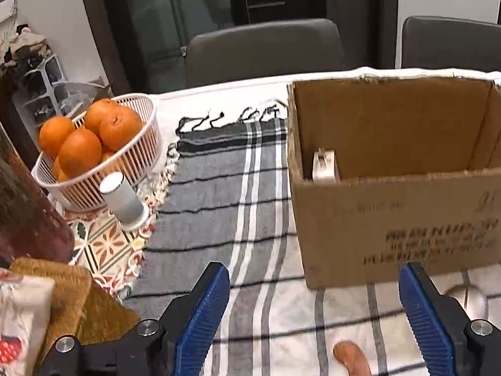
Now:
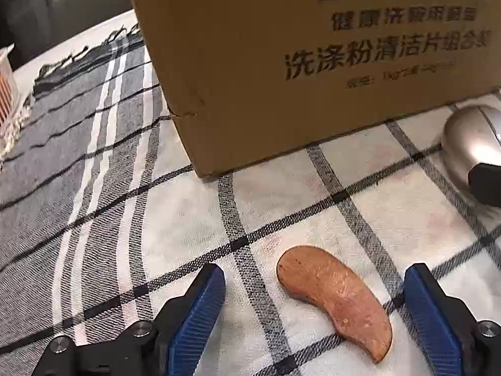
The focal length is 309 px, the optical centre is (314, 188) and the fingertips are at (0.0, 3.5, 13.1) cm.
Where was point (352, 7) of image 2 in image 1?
[402, 241]
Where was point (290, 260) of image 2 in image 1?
[340, 345]
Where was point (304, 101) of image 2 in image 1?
[371, 270]
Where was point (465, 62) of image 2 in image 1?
[476, 253]
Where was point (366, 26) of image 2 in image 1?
[410, 247]
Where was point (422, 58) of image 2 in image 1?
[442, 256]
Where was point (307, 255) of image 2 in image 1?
[348, 345]
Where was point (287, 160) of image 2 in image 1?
[355, 289]
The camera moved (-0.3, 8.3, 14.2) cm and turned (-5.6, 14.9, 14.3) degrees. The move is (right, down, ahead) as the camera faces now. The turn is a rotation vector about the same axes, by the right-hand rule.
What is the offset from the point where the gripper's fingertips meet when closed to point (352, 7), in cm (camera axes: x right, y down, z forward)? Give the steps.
In image 1: (402, 241)
Lens distortion: too large to triangulate
Estimated depth ≈ 11.1 cm
Right of the camera ≈ 1.6 cm
Down from the camera ≈ -7.5 cm
From the fingertips = (right, down, depth) - fingertips = (1.6, -7.5, 11.1) - (0.0, 3.5, 13.1) = (1.6, -11.0, -2.0) cm
Would the fingertips close on that exact spot? no
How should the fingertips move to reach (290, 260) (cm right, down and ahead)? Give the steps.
In image 1: (340, 345)
Lens distortion: too large to triangulate
Estimated depth ≈ 11.7 cm
Right of the camera = (x - centre x) * depth / focal length = (290 - 314) * 11.7 / 309 = -0.9 cm
Down from the camera = (y - centre y) * depth / focal length = (260 - 188) * 11.7 / 309 = 2.7 cm
From the fingertips = (right, down, depth) - fingertips = (-0.9, 2.7, 11.7) - (0.0, 3.5, 13.1) = (-0.9, -0.8, -1.4) cm
Would the fingertips close on that exact spot? maybe
